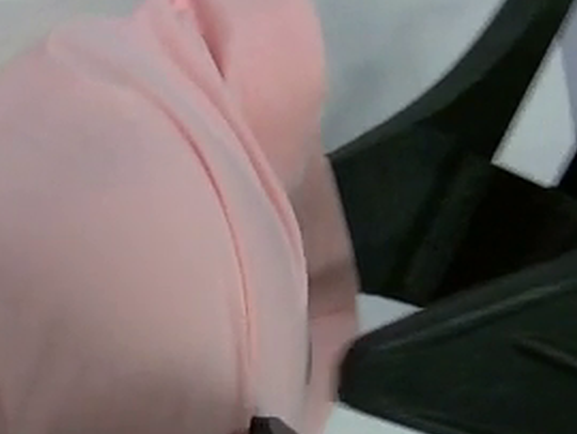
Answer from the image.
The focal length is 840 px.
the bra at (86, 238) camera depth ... 13.4 cm
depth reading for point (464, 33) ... 45.9 cm
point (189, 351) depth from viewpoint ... 14.3 cm
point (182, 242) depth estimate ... 14.6 cm
